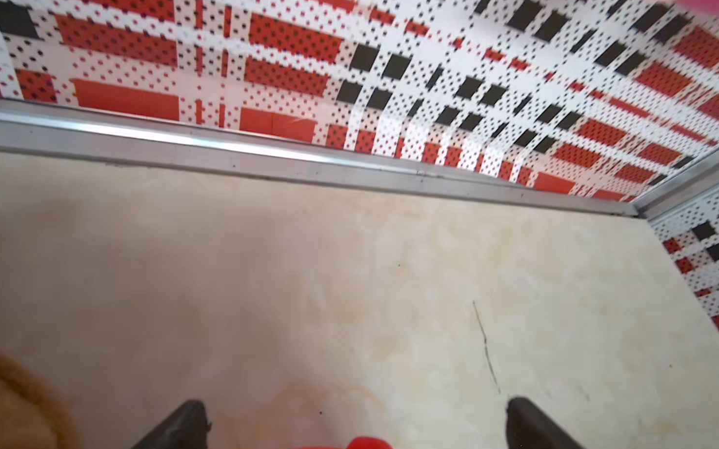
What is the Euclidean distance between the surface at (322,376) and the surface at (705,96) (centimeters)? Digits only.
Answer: 49.3
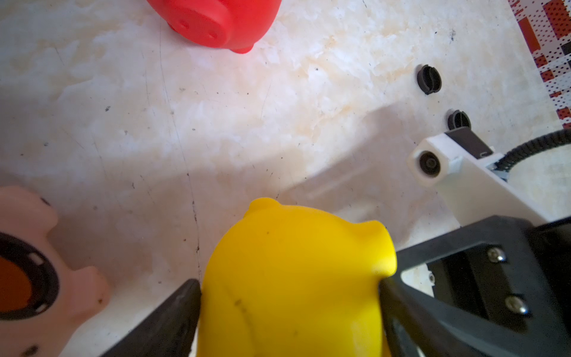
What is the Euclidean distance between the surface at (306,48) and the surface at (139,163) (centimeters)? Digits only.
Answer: 18.5
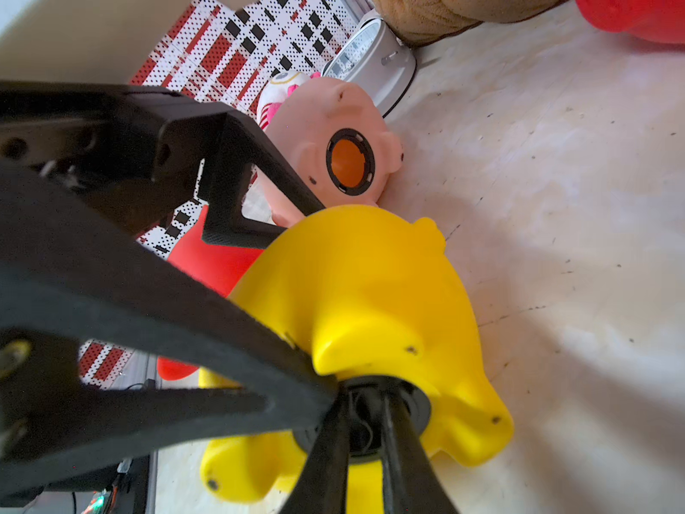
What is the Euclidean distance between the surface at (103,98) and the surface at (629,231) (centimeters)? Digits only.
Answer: 19.7
